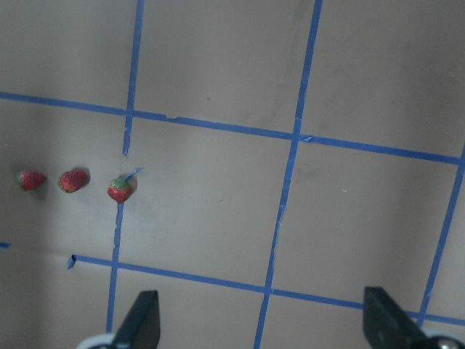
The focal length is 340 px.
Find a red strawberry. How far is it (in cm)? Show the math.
Pixel: (30, 179)
Edge pixels: (22, 171), (37, 186)
Size in the image = √((37 - 22)² + (186 - 171)²) = 21 px
True size ≈ 3.1 cm
Distance from the camera = focal length × true size / size in the image = 340 × 3.1 / 21 = 50.2 cm
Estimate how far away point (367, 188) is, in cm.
48.7
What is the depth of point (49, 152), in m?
0.513
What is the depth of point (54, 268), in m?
0.540
